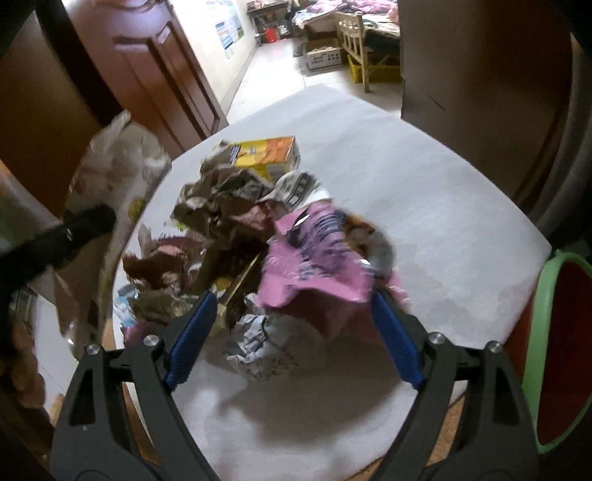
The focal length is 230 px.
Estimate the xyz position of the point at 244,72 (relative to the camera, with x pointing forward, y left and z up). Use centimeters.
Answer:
(193.4, 53.4, 171.9)

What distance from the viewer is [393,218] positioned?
0.730 ft

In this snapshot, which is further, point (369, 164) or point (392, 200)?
point (369, 164)

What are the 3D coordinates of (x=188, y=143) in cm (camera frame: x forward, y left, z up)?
(70.9, 38.3, 32.5)

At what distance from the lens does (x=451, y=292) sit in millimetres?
168

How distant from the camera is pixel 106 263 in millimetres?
103

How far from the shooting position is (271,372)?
14.2cm

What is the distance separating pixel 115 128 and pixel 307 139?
0.27 metres

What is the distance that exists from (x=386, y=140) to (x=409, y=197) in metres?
0.11

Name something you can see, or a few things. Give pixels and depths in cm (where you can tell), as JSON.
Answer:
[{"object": "green bin", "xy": [544, 333]}, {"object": "pink wrapper", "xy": [315, 255], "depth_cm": 13.2}]

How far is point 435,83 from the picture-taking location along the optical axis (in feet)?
1.72

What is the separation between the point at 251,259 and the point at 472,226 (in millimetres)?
231

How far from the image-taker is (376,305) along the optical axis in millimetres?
101

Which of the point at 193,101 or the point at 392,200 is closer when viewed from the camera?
the point at 392,200

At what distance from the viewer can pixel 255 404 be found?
0.16 m

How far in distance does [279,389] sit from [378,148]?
0.31 m

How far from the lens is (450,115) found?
0.52 m

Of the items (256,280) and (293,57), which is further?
(293,57)
